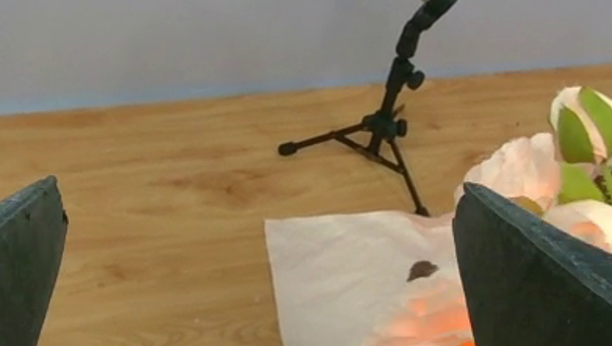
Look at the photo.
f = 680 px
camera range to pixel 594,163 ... 25 centimetres
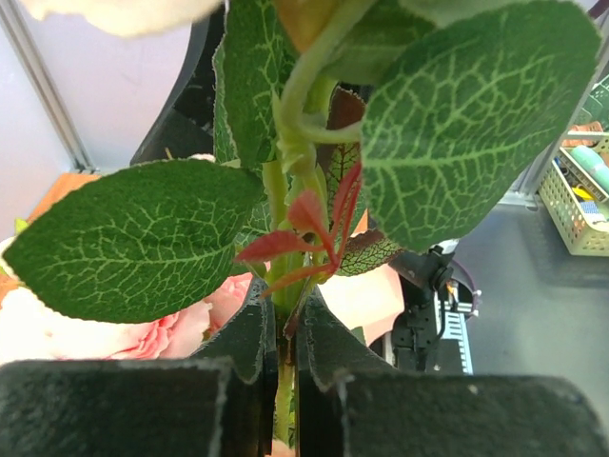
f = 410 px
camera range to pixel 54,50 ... 79 centimetres
